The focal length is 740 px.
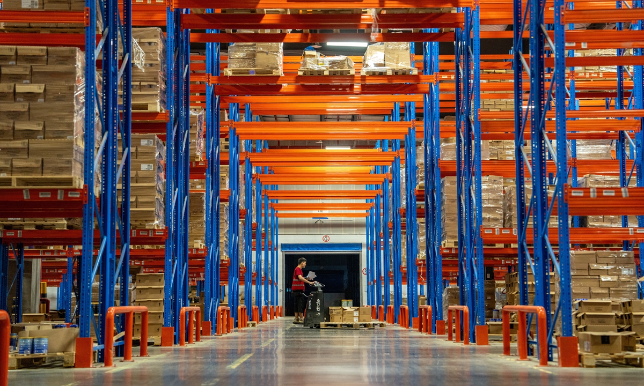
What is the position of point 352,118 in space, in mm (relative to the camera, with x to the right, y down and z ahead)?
(1314, -3164, 31453)

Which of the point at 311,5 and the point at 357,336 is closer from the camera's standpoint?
the point at 311,5

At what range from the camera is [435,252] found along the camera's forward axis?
627 inches

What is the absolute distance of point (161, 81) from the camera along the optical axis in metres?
11.4

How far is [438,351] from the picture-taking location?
10.4 m

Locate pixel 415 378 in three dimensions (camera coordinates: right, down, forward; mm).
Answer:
(863, 1723, 6848)

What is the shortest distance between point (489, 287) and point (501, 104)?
4984 mm

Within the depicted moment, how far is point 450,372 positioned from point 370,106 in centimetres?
1192

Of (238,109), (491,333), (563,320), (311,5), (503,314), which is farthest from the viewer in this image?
(238,109)

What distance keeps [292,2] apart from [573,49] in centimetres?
445

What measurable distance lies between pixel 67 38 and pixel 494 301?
10.9 meters

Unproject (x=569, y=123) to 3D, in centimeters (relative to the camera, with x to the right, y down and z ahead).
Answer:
(409, -115, 1220)

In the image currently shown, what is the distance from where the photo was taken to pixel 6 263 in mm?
13367

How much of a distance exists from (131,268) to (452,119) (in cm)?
1248

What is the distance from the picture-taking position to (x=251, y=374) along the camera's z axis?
7.25 metres

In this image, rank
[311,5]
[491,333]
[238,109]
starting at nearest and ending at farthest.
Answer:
[311,5]
[491,333]
[238,109]

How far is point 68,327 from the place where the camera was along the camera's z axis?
8828mm

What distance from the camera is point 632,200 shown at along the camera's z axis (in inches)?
320

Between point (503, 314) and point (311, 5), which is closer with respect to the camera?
point (503, 314)

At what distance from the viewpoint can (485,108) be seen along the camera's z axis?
61.3 feet

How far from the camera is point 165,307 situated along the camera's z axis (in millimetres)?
11641

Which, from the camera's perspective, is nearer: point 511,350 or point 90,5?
point 90,5

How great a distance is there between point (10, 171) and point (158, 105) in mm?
3701
